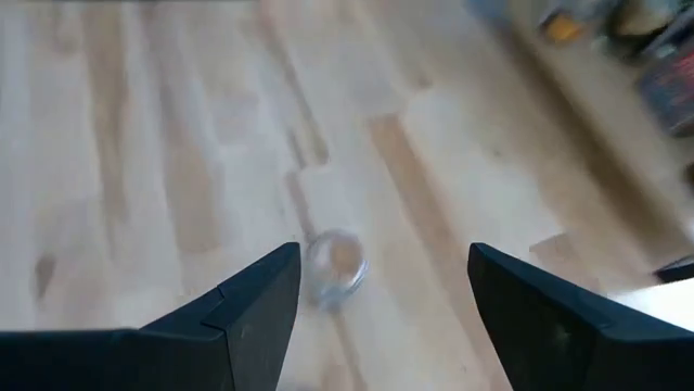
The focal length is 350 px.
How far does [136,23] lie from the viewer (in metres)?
0.341

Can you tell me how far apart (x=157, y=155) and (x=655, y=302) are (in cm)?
43.1

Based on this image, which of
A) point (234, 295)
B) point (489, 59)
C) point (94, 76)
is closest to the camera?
point (234, 295)

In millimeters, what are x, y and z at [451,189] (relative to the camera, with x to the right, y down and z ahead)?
(87, -7, 311)

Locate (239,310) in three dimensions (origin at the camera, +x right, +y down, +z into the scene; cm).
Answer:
(-2.1, 2.1, 6.5)

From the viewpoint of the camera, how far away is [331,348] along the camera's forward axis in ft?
0.790

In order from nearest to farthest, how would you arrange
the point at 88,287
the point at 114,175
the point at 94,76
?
the point at 88,287 < the point at 114,175 < the point at 94,76

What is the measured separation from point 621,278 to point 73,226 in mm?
437

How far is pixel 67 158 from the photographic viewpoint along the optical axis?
27.1 centimetres

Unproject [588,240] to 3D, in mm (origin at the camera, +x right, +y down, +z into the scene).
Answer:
(209, 38, 310)

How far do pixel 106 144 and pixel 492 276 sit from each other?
30.9cm

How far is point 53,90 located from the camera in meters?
0.295

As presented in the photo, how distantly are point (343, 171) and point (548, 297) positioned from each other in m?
0.242

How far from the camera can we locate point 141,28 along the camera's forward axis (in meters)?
0.339

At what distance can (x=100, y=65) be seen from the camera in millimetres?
313

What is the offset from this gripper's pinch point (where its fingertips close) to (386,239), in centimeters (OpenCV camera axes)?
(1.6, 1.5, 17.2)

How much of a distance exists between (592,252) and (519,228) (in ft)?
0.223

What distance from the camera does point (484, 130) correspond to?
34.7 centimetres

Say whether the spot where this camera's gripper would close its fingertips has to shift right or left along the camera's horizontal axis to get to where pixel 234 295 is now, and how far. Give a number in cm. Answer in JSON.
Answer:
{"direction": "left", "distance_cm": 3.4}

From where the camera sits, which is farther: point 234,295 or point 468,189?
point 468,189

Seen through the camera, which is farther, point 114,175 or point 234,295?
point 114,175

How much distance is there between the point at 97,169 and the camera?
0.888 feet

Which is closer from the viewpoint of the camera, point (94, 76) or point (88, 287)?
point (88, 287)

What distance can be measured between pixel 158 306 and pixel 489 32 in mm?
439

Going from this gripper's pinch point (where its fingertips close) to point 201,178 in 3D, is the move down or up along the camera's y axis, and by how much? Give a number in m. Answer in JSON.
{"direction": "up", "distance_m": 0.034}

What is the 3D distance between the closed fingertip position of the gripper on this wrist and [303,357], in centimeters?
16.1

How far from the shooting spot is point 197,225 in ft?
0.865
